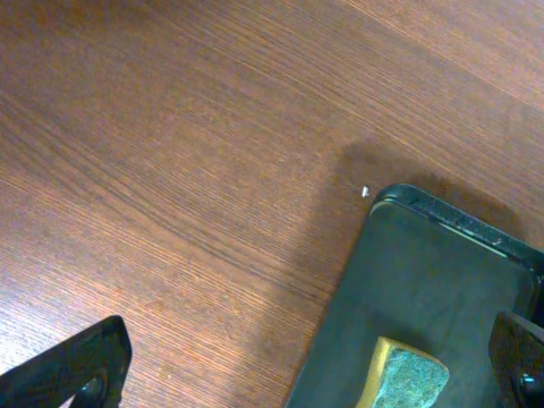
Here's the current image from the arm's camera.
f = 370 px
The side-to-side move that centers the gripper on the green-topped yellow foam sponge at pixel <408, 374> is 0.074 meters right.
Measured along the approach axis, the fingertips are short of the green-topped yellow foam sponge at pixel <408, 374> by 0.125 meters.
